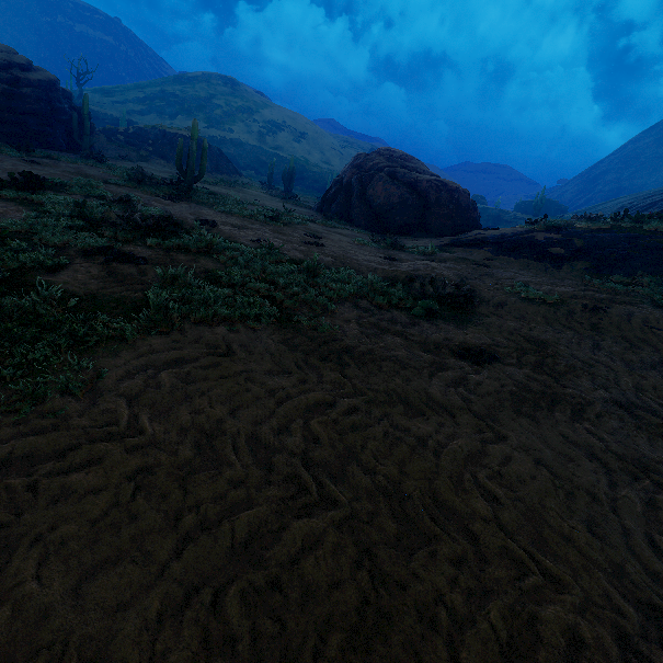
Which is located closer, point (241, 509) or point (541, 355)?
point (241, 509)

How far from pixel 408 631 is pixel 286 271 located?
604 centimetres

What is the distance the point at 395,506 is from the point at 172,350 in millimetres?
2542

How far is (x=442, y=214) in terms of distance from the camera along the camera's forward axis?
1723cm

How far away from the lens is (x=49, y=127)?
21.4 m

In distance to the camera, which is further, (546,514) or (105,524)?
(546,514)

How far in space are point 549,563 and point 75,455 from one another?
296cm

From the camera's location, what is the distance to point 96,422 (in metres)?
2.44

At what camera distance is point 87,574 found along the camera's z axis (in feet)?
5.31

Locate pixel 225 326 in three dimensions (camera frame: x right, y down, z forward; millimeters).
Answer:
(-1287, -71, 4268)

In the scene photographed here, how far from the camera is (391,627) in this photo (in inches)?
66.0

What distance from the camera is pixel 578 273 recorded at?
431 inches

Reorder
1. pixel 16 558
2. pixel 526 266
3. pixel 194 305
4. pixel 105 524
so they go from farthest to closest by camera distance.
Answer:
pixel 526 266 > pixel 194 305 > pixel 105 524 > pixel 16 558

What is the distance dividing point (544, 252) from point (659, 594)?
12.2 m

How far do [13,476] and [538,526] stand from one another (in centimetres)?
329

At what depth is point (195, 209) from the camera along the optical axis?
1196 centimetres

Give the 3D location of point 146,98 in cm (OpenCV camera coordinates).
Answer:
(-3441, -4345, 6504)

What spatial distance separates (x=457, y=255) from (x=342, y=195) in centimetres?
1092

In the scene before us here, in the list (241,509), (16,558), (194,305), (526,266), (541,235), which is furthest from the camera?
(541,235)

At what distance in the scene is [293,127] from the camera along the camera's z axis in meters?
72.4

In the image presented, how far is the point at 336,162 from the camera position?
2763 inches

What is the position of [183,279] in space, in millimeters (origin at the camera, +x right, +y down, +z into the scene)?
(-2179, -764, 5189)

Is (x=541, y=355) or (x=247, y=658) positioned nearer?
(x=247, y=658)
